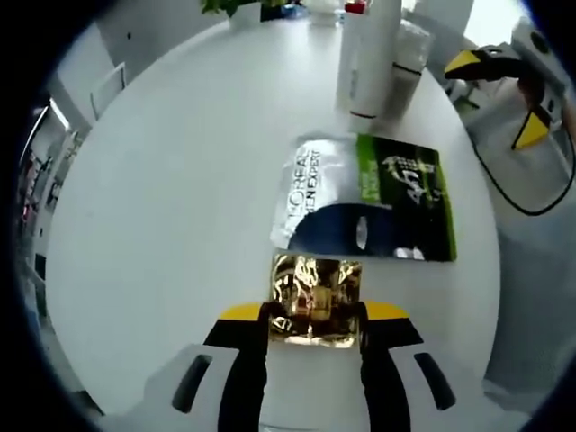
[request] Less than 24 cm between the lens and the surface at (405,158)?
[reply] yes
[request] Find the distance between the white counter seen at (171,198) and the camera.
[reply] approx. 15.5 cm
[request] Between the larger flat pouch seen at (367,196) and the gold foil sachet seen at (315,299), which is further from where the shot was taken?
[reply] the larger flat pouch
[request] How far does the larger flat pouch seen at (367,196) sit from the gold foil sachet seen at (315,299)?
[reply] approx. 8.8 cm
[request] How far do you reckon the white counter seen at (171,198) is from the surface at (319,148)?
[reply] approx. 15.3 cm
[request] Tell me the distance from the camera to the surface at (263,247).
[reply] approx. 13.7 cm
[request] Is the surface at (378,148) further away from the camera than the surface at (311,336)?
[reply] yes
[request] Let me know the depth of the surface at (447,285).
[reply] approx. 12.2 cm
